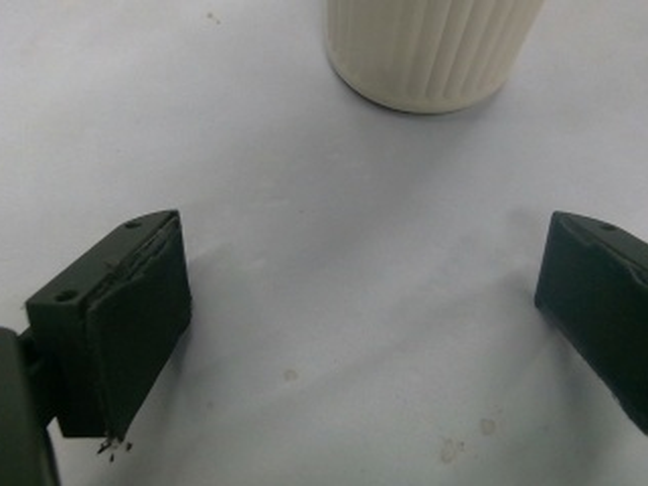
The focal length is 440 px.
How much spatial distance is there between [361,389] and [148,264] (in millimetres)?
51

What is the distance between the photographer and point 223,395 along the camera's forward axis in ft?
0.31

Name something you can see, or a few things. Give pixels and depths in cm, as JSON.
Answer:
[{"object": "cream bottle", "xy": [434, 51], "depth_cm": 10.6}]

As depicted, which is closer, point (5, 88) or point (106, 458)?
point (106, 458)

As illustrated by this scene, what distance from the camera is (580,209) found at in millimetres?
112

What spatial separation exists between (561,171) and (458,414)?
7.1 centimetres

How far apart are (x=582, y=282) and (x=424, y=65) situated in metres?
0.07

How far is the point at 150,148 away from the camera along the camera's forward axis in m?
0.12

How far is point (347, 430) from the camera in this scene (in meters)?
0.09

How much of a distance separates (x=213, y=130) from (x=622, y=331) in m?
0.11

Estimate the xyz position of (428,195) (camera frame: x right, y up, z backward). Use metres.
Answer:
(0.027, 0.012, -0.114)

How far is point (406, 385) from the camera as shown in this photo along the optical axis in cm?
9.6

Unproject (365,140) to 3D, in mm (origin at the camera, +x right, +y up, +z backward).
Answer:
(12, 28, -121)

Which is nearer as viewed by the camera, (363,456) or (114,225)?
(363,456)

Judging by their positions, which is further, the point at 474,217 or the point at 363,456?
the point at 474,217

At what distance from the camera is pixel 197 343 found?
10.0 centimetres

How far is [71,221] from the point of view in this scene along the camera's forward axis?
11.2cm

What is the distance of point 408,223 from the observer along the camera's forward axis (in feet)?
0.36
